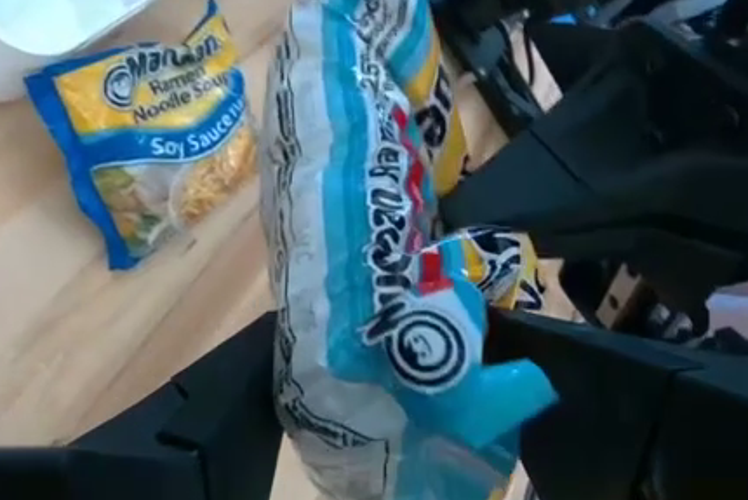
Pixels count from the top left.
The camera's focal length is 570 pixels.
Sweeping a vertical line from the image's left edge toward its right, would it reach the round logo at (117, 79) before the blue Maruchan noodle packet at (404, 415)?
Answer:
yes
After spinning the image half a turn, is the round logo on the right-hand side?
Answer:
yes
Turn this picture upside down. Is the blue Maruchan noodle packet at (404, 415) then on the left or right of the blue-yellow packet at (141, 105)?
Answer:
left
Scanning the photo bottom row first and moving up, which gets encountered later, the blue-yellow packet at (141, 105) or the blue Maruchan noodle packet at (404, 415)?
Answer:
the blue-yellow packet
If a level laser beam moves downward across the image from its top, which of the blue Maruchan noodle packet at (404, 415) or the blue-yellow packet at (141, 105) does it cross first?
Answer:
the blue-yellow packet
